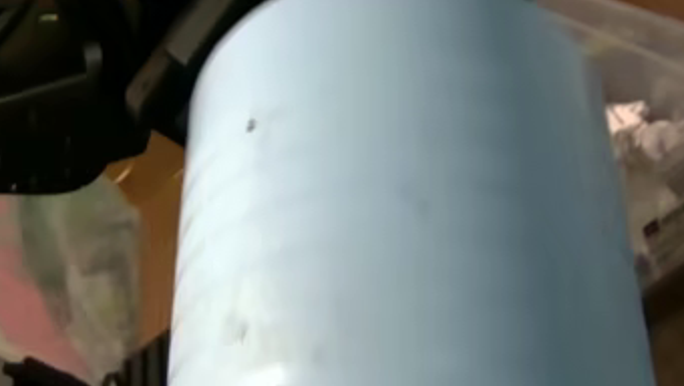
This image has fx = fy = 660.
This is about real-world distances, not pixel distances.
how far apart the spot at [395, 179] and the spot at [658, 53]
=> approx 17 inches
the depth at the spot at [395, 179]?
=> Roughly 3 inches from the viewpoint.
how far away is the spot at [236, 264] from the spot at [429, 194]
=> Estimated: 1 inch.
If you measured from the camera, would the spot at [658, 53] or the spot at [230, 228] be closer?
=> The spot at [230, 228], by the look of it.
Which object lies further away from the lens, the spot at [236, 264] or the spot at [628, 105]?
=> The spot at [628, 105], I'd say.
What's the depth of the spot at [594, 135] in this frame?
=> 4 inches or so.
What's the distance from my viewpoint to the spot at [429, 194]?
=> Estimated at 3 inches.
